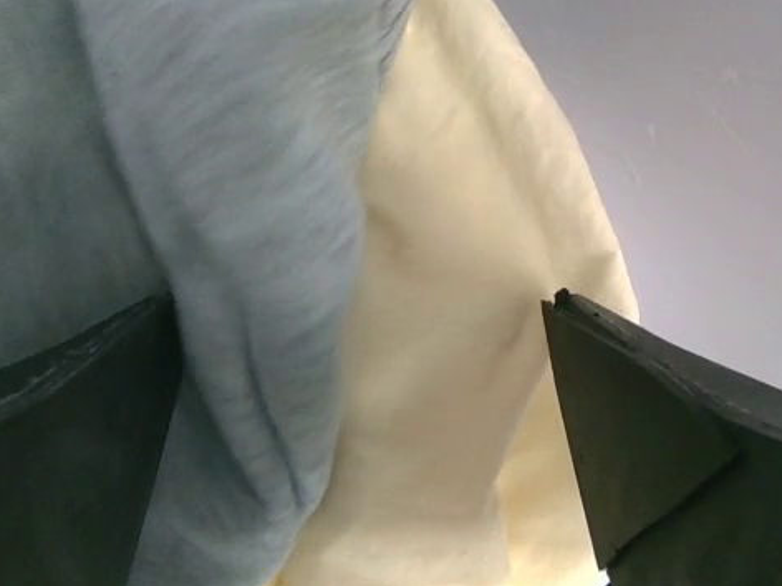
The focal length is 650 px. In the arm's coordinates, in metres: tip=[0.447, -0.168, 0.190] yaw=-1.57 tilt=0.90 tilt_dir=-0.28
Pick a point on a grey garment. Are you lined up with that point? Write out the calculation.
Grey garment: pixel (111, 58)
Spot straight below the gripper: (363, 308)
Offset right in the image ≈ -0.053 m
Offset up in the image ≈ 0.051 m
Image right, in the arm's axes = (cos(yaw), sin(yaw)) = (cos(-1.57), sin(-1.57)) = (0.001, -1.000)
Image up, in the arm's axes = (-sin(yaw), cos(yaw)) = (1.000, 0.001)
Move = offset right × image right + offset up × image up = -0.053 × (0.001, -1.000) + 0.051 × (1.000, 0.001) = (0.051, 0.053) m
New position = tip + move = (0.447, -0.168) + (0.051, 0.053) = (0.498, -0.115) m
Distance to move = √(0.051² + 0.053²) = 0.074 m
Lined up (within 0.02 m)? 0.074 ≥ 0.02, so no
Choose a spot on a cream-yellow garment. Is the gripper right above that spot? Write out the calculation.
Cream-yellow garment: pixel (451, 520)
Spot straight below the gripper: (363, 308)
Offset right in the image ≈ 0.018 m
Offset up in the image ≈ -0.049 m
Image right, in the arm's axes = (cos(yaw), sin(yaw)) = (cos(-1.57), sin(-1.57)) = (0.001, -1.000)
Image up, in the arm's axes = (-sin(yaw), cos(yaw)) = (1.000, 0.001)
Move = offset right × image right + offset up × image up = 0.018 × (0.001, -1.000) + (-0.049) × (1.000, 0.001) = (-0.049, -0.018) m
New position = tip + move = (0.447, -0.168) + (-0.049, -0.018) = (0.398, -0.186) m
Distance to move = √((-0.049)² + (-0.018)²) = 0.052 m
Lined up (within 0.02 m)? 0.052 ≥ 0.02, so no
